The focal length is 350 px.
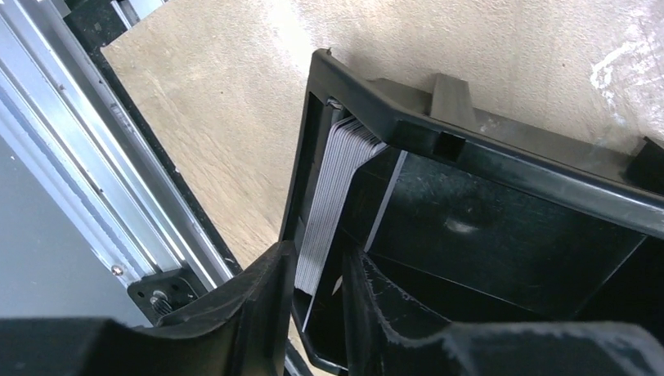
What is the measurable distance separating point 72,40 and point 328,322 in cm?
22.4

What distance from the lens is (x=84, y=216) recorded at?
0.871ft

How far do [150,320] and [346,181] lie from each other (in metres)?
0.263

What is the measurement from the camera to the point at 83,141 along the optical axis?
23.5cm

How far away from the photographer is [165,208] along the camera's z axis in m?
0.244

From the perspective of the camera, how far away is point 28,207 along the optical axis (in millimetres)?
280

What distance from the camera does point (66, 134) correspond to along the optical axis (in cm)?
23.6

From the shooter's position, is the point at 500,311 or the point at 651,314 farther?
the point at 500,311

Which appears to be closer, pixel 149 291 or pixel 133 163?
pixel 133 163

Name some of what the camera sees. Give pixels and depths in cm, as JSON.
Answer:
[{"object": "cards", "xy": [332, 190], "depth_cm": 13.0}, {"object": "black box", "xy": [475, 149], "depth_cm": 9.1}]

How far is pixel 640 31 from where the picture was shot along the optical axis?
132mm

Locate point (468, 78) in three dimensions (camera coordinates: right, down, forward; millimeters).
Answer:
(61, -49, 156)

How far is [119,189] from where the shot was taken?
0.247 meters

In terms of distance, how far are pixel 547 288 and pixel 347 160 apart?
0.430 ft

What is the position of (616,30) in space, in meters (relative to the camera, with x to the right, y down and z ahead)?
(0.110, -0.061, 0.133)

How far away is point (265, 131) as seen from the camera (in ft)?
0.647

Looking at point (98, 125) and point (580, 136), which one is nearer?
point (580, 136)
